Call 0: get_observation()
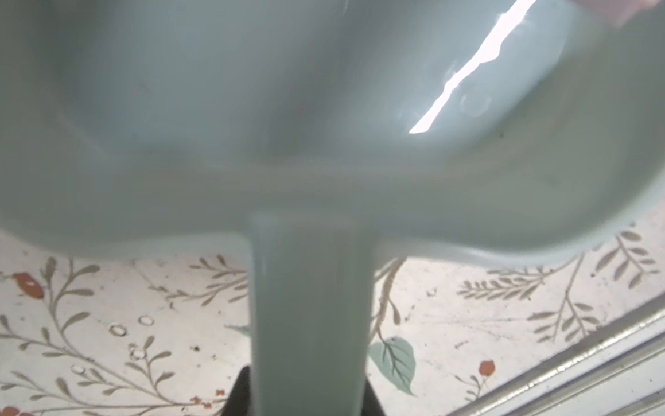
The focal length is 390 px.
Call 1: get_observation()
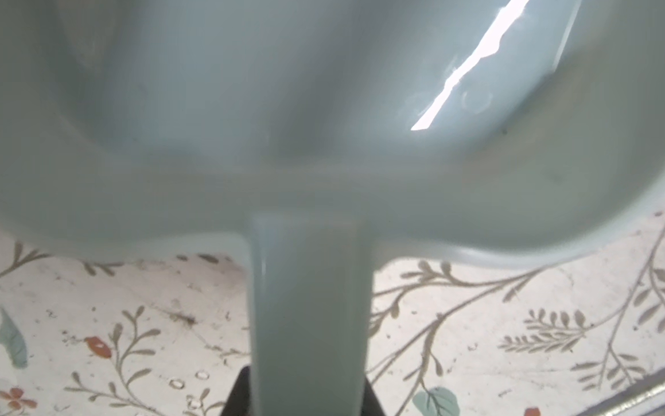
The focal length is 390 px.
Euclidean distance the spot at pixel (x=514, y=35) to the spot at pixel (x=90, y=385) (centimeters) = 17.5
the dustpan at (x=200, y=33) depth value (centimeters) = 7.4
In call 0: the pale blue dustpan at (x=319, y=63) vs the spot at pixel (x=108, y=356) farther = spot at pixel (x=108, y=356)
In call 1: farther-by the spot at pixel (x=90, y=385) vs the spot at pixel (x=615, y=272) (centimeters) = 3.2
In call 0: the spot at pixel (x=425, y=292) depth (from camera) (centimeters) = 12.6
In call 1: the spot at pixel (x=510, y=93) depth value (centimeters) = 8.4
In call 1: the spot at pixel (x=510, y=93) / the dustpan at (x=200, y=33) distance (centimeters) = 6.7
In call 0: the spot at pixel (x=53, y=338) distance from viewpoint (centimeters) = 13.2
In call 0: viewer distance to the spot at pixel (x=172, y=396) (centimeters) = 15.3
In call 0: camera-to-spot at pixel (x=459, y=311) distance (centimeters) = 13.1
